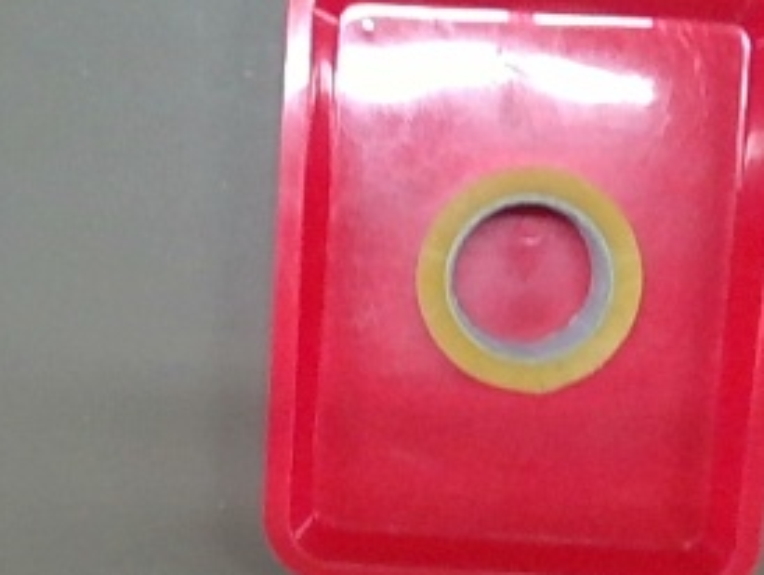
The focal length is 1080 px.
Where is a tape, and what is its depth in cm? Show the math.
Location: (553, 361)
Edge pixels: (529, 168), (529, 392)
Size in pixels = 392 - 168 = 224 px
Real size ≈ 11.4 cm
Depth = focal length · real size / size in pixels = 1080 · 11.4 / 224 = 55.0 cm
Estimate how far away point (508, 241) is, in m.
0.580
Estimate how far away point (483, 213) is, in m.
0.555
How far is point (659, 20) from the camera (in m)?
0.562
